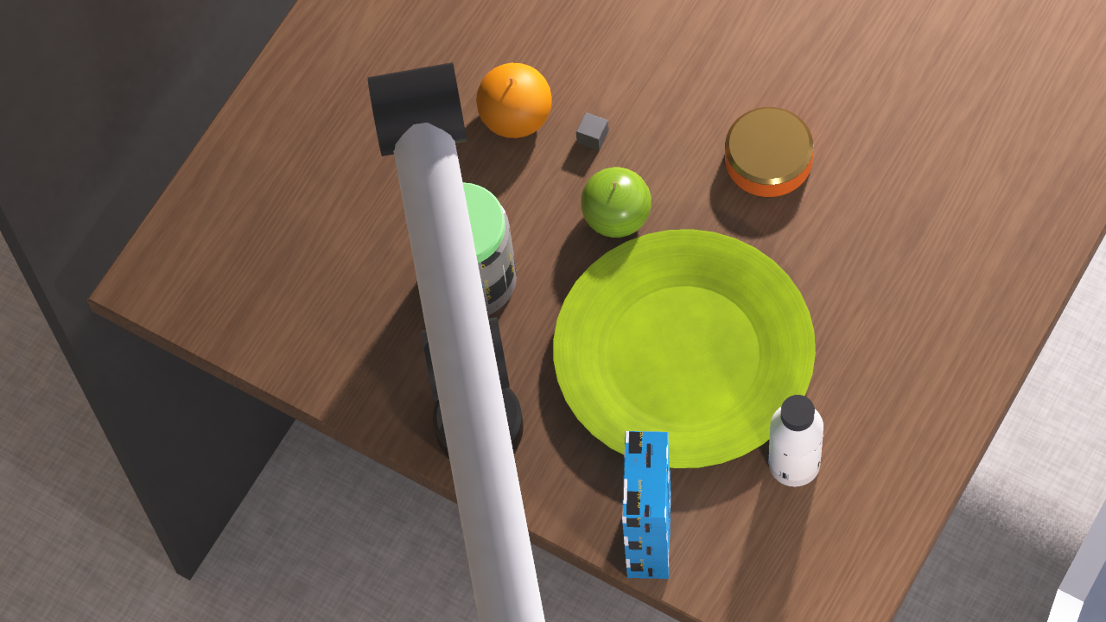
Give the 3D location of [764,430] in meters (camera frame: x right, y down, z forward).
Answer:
(0.195, 0.111, 2.624)

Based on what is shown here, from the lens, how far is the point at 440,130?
2.207 m

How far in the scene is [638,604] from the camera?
136.77 inches

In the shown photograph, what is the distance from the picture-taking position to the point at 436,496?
3.548 metres

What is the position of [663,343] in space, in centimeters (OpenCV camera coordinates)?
(10.4, 3.1, 268.3)

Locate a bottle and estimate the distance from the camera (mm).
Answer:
[796,441], 2533 mm

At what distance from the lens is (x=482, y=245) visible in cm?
260.0

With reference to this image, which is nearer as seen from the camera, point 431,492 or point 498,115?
point 498,115

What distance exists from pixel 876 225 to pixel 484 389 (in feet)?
2.273

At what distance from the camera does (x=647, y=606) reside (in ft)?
11.391

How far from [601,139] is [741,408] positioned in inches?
12.32

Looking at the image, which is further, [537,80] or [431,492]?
[431,492]

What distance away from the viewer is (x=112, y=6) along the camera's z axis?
2613 mm

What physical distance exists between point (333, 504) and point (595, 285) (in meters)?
0.948

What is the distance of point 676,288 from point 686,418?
0.135 meters

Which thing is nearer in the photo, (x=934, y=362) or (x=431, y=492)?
(x=934, y=362)

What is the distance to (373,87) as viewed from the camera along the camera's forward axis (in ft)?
7.241

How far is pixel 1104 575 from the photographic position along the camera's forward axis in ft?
6.932

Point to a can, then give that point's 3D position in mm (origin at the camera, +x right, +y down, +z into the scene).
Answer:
[768, 152], at (207, -152, 2728)
